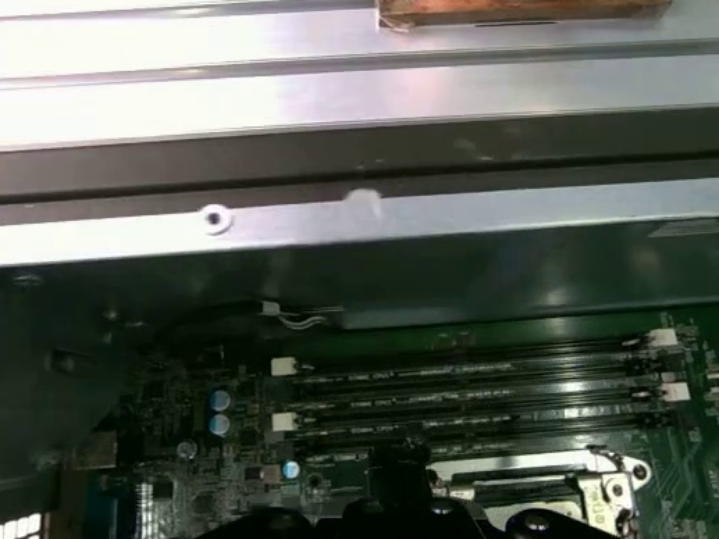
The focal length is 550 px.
**Find the depth of the point at (264, 63). Measure in inches.**
11.0

**If I'm looking through this camera, how far away is the point at (302, 266) in inches?**
5.9

**What's the depth to the point at (22, 434) in inches?**
5.5

**Distance, the point at (17, 68) to the point at (302, 266) in inches?**
9.1

**Which one is more in the foreground, the point at (349, 102) or the point at (78, 239)?**
point at (78, 239)

**Between the point at (95, 175) and the point at (17, 68), which is nearer the lens?**
point at (95, 175)

**If I drew a straight line from the point at (349, 102) to the point at (78, 239), how long would it be in inches?**
8.2

**Determine the distance from the point at (95, 175) to the point at (264, 63). Measure in inches.**
8.4

